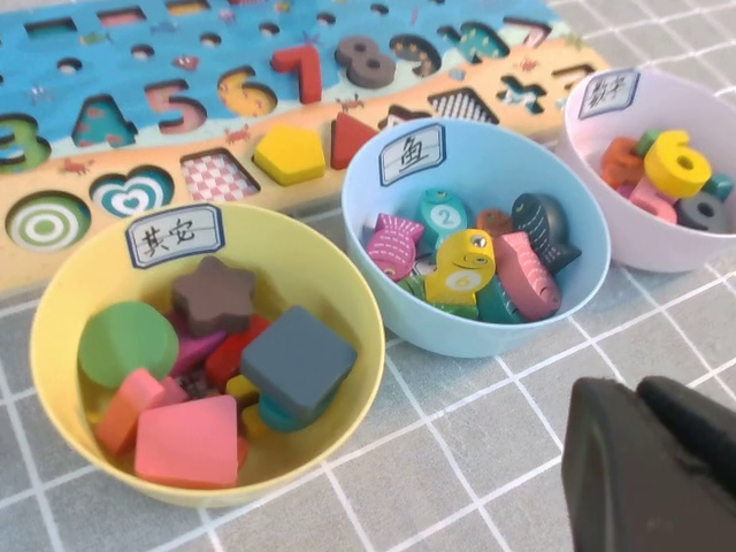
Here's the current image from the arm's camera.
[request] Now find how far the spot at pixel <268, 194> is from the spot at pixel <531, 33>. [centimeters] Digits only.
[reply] 25.1
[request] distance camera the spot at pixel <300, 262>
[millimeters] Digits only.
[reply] 293
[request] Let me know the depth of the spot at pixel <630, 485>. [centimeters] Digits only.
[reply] 7.8
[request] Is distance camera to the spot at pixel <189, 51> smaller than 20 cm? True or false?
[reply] False
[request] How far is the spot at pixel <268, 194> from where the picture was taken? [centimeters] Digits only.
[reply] 35.4
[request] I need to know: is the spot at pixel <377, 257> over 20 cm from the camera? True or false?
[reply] True
